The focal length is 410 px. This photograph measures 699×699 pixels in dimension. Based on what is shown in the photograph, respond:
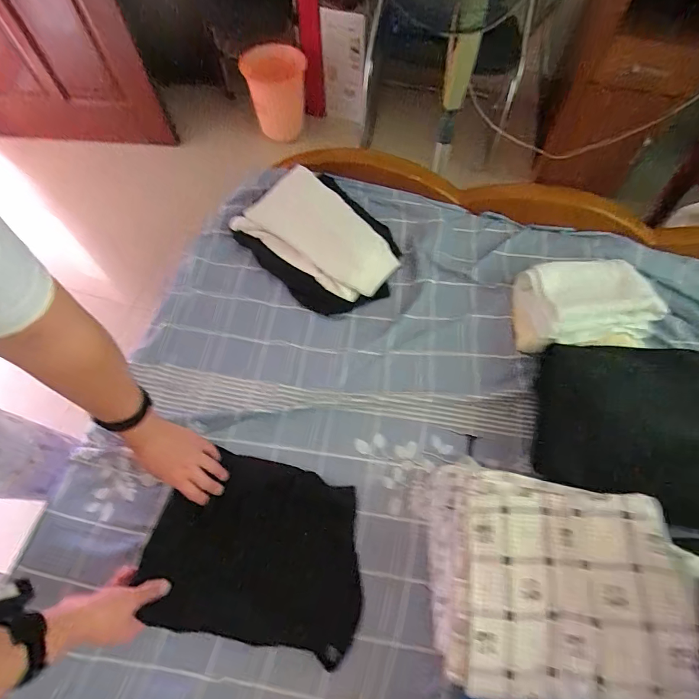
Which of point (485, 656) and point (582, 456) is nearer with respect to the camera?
point (485, 656)

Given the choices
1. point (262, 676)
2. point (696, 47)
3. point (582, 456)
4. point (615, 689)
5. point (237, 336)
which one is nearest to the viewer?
point (615, 689)

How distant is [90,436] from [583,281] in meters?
0.989

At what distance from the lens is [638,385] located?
0.715m

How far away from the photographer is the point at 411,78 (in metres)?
1.513

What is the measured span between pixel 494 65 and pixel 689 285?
3.250ft

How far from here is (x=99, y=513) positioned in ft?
2.279

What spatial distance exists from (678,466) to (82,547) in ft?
3.183

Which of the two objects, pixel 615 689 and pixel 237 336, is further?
pixel 237 336

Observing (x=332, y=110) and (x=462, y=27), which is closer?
(x=462, y=27)

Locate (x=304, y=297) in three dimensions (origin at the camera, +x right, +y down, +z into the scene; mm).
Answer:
(-94, -110, 855)

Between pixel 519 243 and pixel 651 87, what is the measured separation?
115.7 centimetres

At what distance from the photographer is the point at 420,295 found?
0.863 m

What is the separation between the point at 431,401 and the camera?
76.6 cm

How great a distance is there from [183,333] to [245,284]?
167 mm

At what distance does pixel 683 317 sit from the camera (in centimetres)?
83.6

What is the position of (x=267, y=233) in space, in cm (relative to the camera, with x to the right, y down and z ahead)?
(-17.4, -24.5, 86.5)

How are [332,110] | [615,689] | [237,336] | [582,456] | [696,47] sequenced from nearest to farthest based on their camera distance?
[615,689]
[582,456]
[237,336]
[696,47]
[332,110]

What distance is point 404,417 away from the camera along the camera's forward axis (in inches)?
30.14

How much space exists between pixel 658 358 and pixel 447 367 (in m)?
0.368

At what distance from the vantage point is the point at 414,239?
93.4 centimetres

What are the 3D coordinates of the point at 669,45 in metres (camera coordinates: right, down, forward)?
(1.126, -1.068, 1.434)

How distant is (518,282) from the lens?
85.1 centimetres
